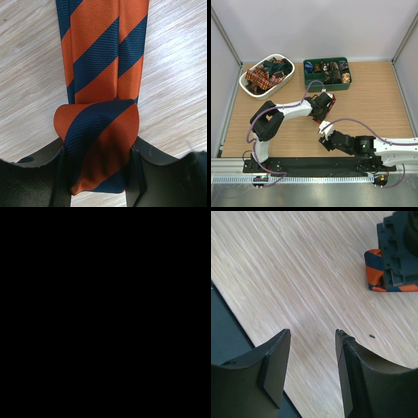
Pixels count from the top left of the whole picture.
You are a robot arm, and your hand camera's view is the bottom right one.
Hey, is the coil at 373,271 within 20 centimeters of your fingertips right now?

Yes

